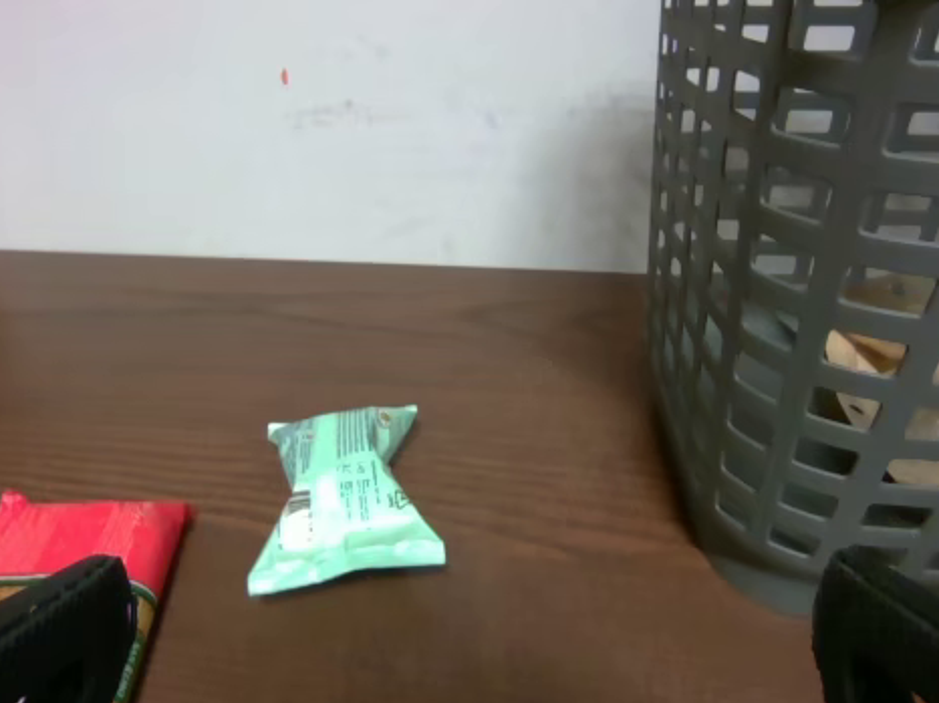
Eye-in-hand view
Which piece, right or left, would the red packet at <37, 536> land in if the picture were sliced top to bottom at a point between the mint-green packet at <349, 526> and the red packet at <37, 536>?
left

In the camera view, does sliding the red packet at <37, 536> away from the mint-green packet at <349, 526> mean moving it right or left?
left

